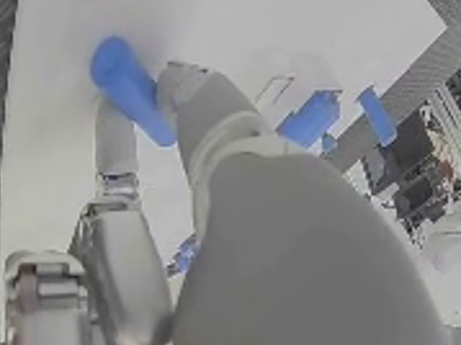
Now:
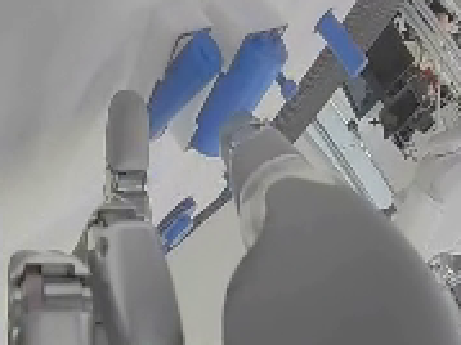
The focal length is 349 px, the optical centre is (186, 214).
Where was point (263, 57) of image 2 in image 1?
[320, 114]
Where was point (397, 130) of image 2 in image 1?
[409, 214]
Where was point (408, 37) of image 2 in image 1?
[431, 127]
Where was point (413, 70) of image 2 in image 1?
[432, 160]
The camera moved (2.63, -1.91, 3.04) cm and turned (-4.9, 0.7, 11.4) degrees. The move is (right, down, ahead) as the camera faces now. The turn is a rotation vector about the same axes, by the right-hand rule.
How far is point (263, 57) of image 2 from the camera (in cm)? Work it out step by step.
Match in image 1: (320, 114)
Lens distortion: too large to triangulate
Depth: about 13.6 cm
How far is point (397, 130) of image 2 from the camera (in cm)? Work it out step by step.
Match in image 1: (409, 214)
Lens distortion: too large to triangulate
Depth: about 156.0 cm
